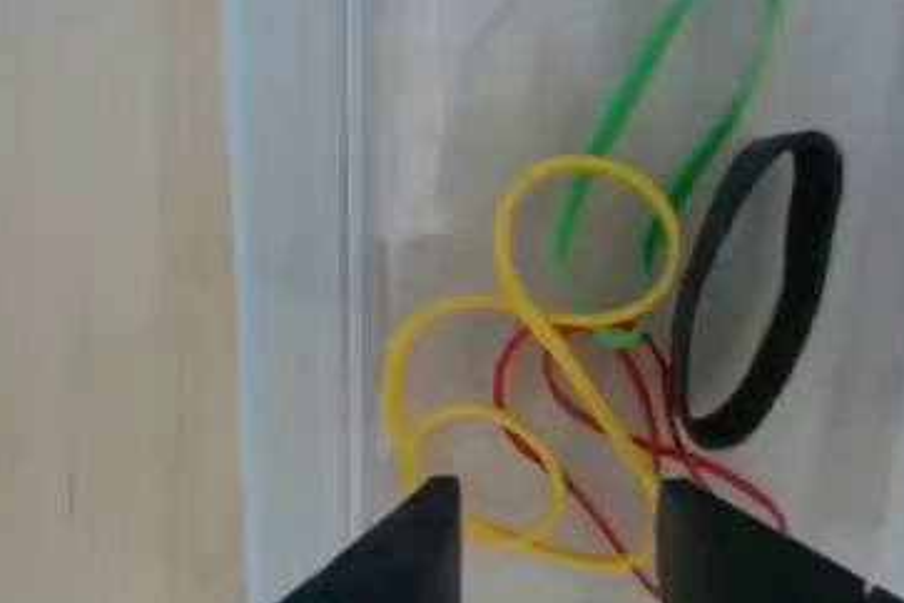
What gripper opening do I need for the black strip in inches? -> 0.9
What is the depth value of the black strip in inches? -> 5.9
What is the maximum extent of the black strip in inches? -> 2.3
